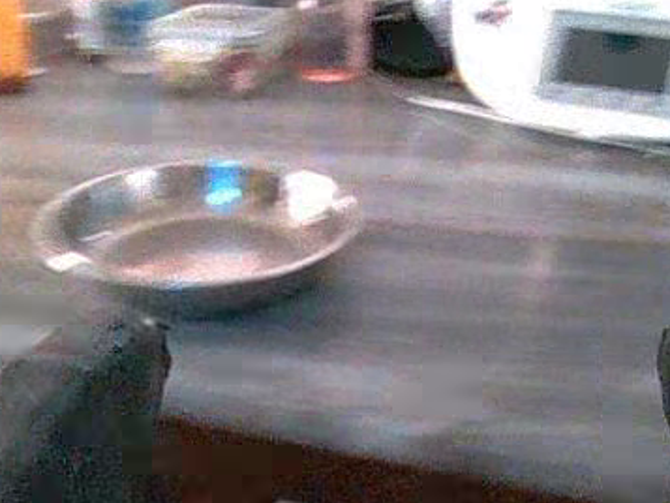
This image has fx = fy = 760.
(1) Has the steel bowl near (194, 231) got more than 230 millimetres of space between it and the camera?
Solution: Yes
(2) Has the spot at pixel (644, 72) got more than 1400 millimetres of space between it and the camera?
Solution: No
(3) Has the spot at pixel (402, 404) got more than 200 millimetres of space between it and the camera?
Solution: Yes
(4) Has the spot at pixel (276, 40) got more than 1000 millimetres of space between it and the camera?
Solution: No
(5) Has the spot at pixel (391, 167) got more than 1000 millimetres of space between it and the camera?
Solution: No
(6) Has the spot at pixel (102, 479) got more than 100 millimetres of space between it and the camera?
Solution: No
